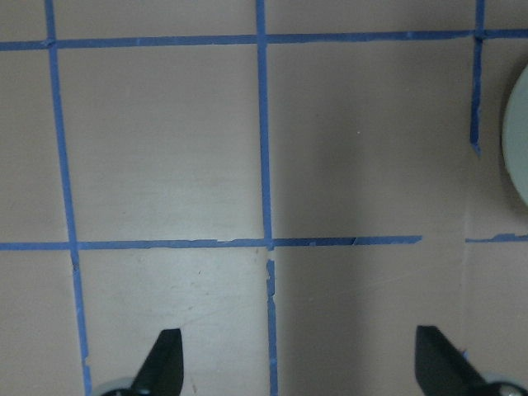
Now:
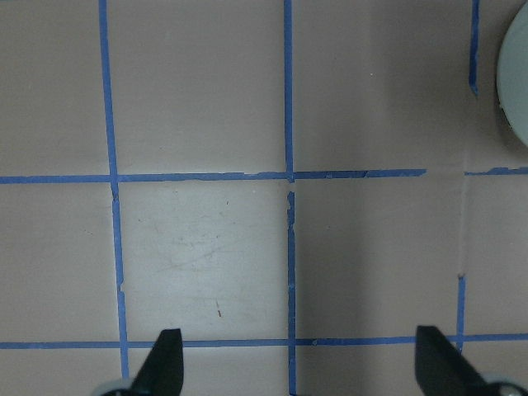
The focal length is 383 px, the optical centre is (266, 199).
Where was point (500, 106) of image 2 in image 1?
[505, 167]
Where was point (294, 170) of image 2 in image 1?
[273, 237]
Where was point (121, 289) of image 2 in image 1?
[86, 364]
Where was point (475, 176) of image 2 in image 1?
[477, 243]
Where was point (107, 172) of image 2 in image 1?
[66, 239]
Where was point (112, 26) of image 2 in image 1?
[66, 79]
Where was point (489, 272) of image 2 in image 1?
[490, 346]
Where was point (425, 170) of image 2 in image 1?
[421, 237]
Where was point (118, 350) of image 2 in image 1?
out of view
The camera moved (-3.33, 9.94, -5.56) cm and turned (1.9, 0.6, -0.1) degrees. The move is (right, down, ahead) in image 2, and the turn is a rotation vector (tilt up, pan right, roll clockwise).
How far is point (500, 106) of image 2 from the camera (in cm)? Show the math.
Match in image 1: (505, 167)
Lens distortion: small
Corrected for the turn = (505, 167) rotated by (-1.9, -0.6, 0.1) degrees = (499, 180)
Disparity in y = 180 − 106 = 74 px
Pixels from centre = 180 − 199 = -19 px
Depth = (focal length × move down − pixels from centre × move ahead) / disparity = (383 × 9.94 − (-19) × (-5.56)) / 74 = (3807.02 − 105.64) / 74 = 3701.38 / 74 = 50.0 cm
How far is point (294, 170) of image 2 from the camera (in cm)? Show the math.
Match in image 1: (273, 237)
Lens distortion: small
Corrected for the turn = (273, 237) rotated by (-1.9, -0.6, 0.1) degrees = (269, 250)
Disparity in y = 250 − 170 = 80 px
Pixels from centre = 250 − 199 = 51 px
Depth = (focal length × move down − pixels from centre × move ahead) / disparity = (383 × 9.94 − 51 × (-5.56)) / 80 = (3807.02 − (-283.56)) / 80 = 4090.58 / 80 = 51.1 cm
